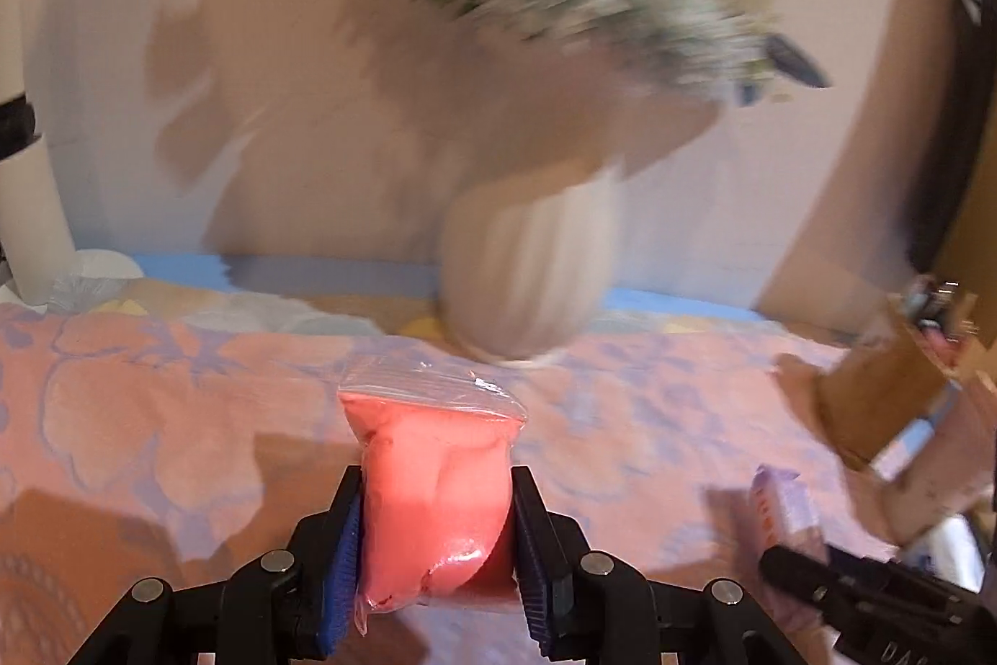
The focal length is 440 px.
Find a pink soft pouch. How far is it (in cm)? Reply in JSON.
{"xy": [437, 434], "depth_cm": 11.1}
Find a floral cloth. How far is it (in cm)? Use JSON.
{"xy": [109, 450], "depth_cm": 14.6}
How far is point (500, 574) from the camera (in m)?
0.090
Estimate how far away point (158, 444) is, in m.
0.157
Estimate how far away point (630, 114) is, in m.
0.236
